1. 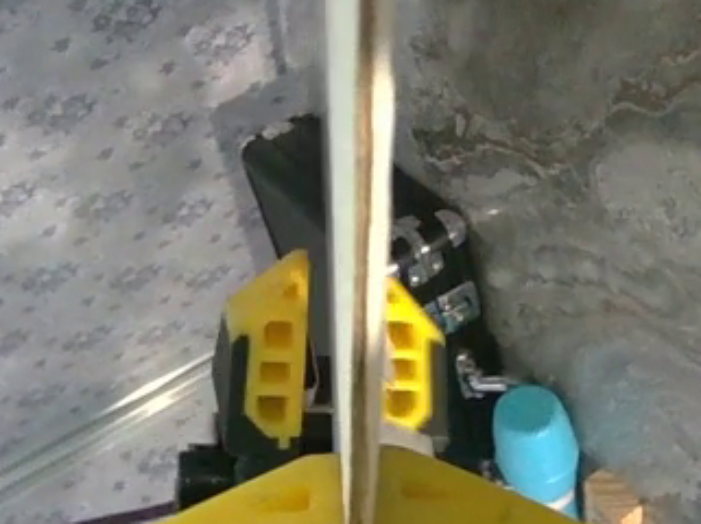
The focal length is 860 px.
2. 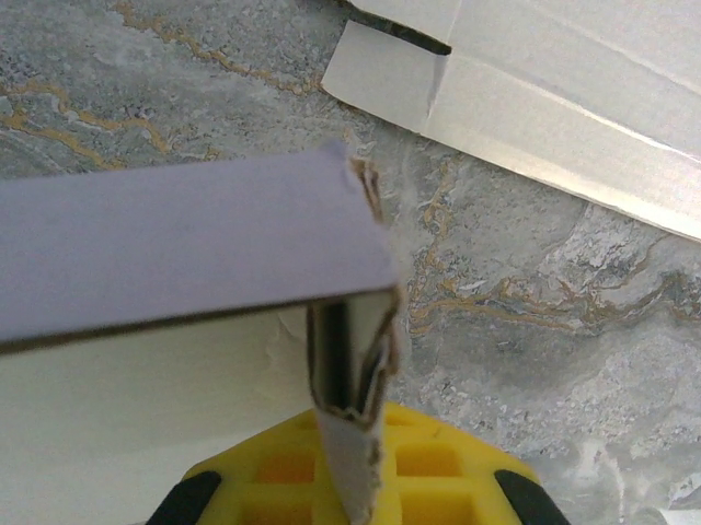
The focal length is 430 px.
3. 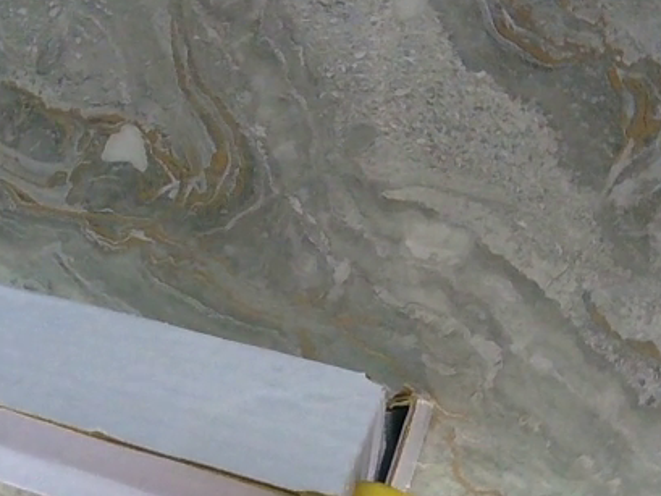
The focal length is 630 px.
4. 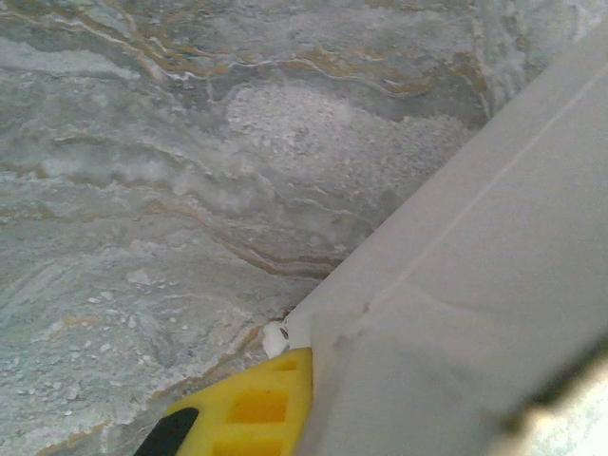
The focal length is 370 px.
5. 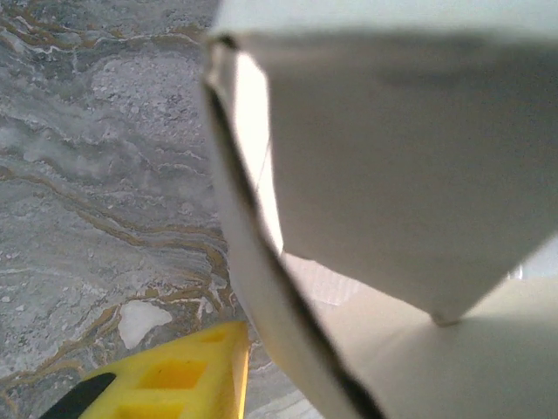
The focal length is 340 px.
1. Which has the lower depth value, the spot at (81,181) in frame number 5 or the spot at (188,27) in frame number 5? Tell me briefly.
The spot at (81,181) in frame number 5 is closer.
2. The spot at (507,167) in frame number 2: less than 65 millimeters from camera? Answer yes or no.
No
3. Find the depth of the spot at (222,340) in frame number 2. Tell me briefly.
About 124 millimeters from the camera.
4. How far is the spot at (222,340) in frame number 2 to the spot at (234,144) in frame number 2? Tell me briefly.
Roughly 60 millimeters.
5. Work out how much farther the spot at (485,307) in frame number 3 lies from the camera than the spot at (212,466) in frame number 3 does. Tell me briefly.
140 millimeters more distance.
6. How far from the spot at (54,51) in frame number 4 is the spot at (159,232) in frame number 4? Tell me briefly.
My estimate is 96 millimeters.
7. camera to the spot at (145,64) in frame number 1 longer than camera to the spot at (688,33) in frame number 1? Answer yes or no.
Yes
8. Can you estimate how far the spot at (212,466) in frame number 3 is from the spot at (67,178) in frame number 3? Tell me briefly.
approx 214 millimeters
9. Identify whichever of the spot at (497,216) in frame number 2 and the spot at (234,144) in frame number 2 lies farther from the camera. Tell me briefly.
The spot at (497,216) in frame number 2 is farther.
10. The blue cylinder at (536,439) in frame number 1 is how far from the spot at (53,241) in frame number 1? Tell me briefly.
Somewhere around 430 millimeters.
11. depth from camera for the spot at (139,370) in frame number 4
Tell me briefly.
Somewhere near 175 millimeters.
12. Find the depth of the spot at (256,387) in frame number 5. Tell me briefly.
I'd estimate 150 millimeters.
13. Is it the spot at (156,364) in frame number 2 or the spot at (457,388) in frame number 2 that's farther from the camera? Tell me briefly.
The spot at (457,388) in frame number 2, it's more distant.
